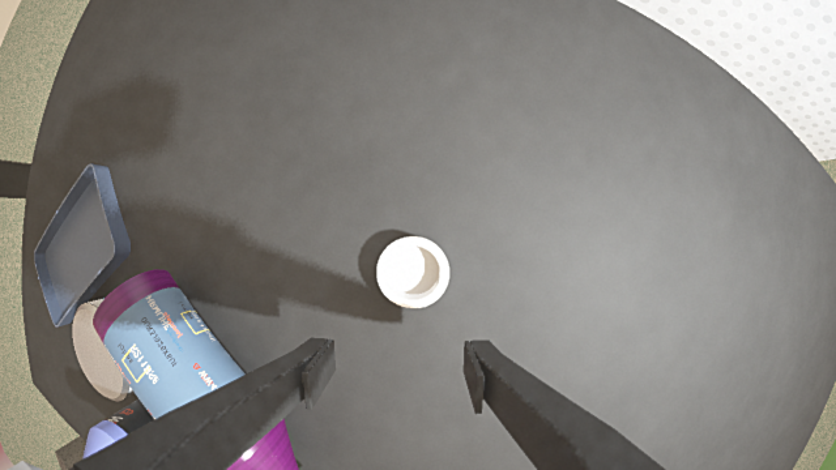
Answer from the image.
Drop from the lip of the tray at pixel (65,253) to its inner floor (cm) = 1.6
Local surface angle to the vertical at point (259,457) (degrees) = 33
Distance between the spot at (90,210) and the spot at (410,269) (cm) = 29.1
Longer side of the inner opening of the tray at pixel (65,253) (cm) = 16.5
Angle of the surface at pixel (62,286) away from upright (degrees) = 90
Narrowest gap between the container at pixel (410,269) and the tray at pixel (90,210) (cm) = 20.9
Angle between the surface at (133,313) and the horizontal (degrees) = 43
